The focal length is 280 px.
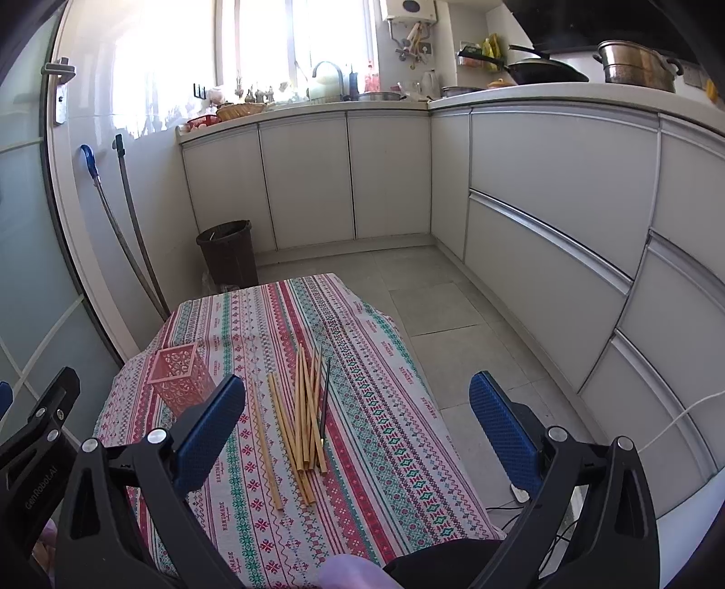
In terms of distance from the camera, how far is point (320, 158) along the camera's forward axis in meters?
1.15

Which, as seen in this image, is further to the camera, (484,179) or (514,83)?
(514,83)

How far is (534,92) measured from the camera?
0.43 m

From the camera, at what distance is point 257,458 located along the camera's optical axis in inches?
12.42

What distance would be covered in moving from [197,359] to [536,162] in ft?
2.79

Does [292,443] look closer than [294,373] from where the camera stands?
Yes

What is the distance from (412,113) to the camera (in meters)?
1.08

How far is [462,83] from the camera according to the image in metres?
1.16

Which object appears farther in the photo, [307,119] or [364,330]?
[307,119]

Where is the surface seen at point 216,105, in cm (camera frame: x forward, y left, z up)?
(128.8, 89.5, 123.4)

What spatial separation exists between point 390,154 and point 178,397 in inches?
49.30

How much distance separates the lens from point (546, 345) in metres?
0.66

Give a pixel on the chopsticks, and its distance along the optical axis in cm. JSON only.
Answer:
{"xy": [304, 407], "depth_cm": 37.7}

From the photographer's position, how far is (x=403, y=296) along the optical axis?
1102 mm

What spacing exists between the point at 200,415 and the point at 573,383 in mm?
780

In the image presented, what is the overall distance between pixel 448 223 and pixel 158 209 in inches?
48.78

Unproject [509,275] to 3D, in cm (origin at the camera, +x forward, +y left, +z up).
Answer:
(79.9, -48.7, 7.7)

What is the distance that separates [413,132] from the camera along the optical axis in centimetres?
113.0
